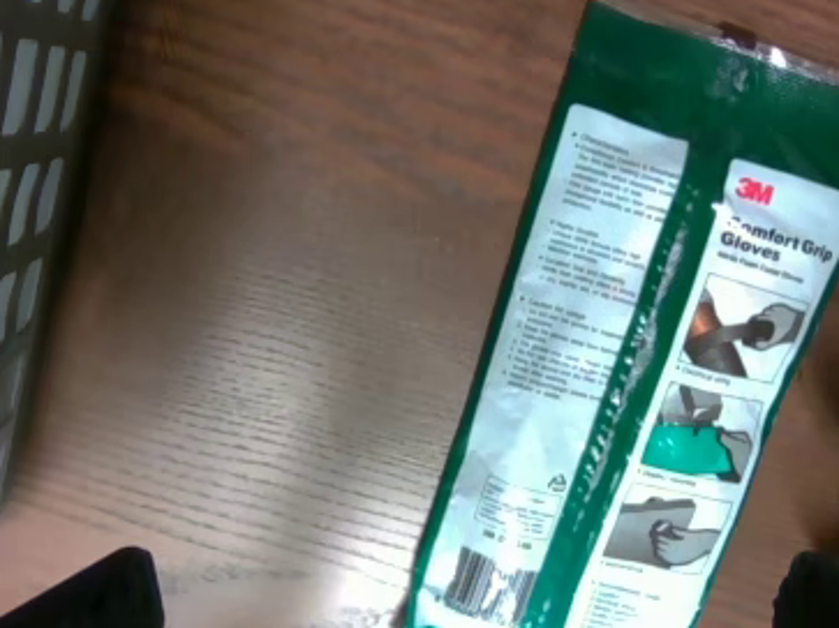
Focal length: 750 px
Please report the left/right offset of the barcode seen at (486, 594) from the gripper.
Right 11 millimetres.

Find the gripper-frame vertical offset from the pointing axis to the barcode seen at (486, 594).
Down 188 millimetres.

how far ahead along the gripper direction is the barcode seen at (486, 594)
182 millimetres.

